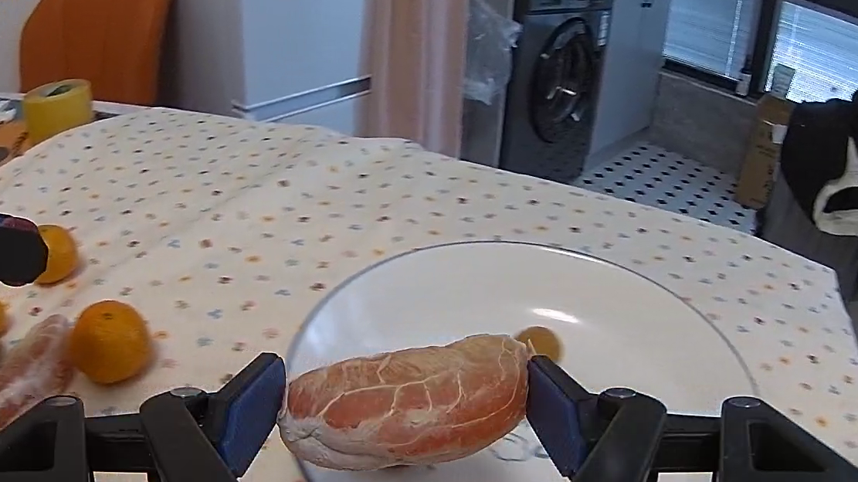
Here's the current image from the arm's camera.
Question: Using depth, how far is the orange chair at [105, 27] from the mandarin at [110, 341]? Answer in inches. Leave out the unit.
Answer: 42.2

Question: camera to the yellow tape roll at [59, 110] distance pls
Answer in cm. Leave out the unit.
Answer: 51.0

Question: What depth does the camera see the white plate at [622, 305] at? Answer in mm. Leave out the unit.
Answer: 289

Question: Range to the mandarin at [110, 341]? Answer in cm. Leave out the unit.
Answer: 24.5

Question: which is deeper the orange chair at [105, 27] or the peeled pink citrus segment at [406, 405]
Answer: orange chair

